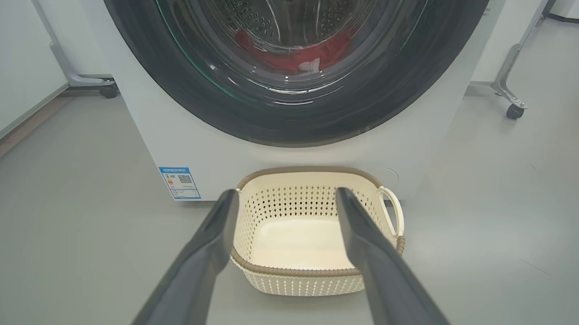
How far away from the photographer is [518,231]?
58.5cm

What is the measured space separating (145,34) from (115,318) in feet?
1.60

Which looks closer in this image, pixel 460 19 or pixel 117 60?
pixel 460 19

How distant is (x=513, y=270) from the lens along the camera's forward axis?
1.678ft

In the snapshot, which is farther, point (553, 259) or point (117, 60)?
point (553, 259)

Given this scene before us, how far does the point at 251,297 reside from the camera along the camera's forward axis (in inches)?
18.33

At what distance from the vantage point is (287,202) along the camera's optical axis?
0.57m

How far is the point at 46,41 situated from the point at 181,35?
94.2 cm

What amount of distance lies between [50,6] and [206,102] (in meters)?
0.94

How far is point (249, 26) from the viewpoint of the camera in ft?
1.47

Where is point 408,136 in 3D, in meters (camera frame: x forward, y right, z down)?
(0.487, 0.232, -0.050)

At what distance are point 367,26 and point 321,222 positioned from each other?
410 mm

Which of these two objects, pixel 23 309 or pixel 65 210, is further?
pixel 65 210

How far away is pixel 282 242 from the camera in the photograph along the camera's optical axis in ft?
1.81

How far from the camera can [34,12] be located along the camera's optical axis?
2.647ft

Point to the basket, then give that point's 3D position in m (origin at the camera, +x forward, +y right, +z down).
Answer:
(308,169), at (0.530, 0.041, 0.016)

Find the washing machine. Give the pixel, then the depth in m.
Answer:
[201,141], 0.492 m

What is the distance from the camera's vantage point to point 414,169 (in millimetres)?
545

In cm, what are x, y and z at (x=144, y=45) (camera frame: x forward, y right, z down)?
(35.1, -20.8, -16.8)
